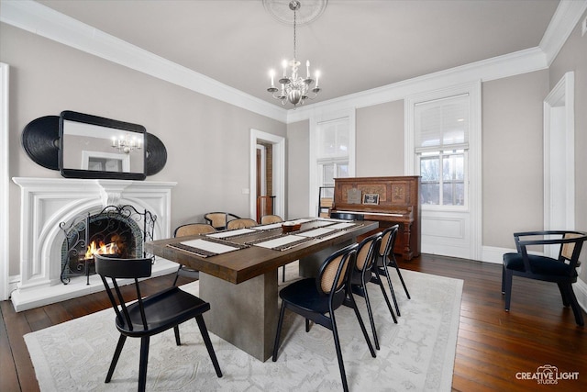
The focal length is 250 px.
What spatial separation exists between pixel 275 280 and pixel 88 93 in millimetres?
3269

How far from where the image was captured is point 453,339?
6.45 feet

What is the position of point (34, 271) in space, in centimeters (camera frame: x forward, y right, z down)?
(266, -271, 79)

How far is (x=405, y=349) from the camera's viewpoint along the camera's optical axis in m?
1.85

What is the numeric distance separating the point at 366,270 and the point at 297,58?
3168mm

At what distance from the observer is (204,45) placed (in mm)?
3408

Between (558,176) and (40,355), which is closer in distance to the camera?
(40,355)

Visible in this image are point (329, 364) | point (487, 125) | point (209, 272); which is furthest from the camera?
point (487, 125)

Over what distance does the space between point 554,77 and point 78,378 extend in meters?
5.73

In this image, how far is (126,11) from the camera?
2.75m

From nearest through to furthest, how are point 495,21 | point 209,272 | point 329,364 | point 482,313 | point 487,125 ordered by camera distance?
point 209,272, point 329,364, point 482,313, point 495,21, point 487,125

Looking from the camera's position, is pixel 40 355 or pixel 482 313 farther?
pixel 482 313

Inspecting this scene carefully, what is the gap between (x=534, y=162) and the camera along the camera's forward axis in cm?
366

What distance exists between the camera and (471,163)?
13.5 feet

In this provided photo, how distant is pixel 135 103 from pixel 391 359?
4133 mm

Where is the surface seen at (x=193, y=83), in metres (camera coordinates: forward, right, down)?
(4.19, -1.64, -1.86)

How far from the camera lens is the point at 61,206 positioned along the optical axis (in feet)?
9.25

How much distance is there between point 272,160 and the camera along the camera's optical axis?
246 inches

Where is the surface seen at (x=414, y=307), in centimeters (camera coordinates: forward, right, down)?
(250, 118, 109)

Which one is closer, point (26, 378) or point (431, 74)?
point (26, 378)

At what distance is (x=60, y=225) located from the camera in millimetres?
2801

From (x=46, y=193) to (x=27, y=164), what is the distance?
35 centimetres

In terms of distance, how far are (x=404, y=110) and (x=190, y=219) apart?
4.26 metres
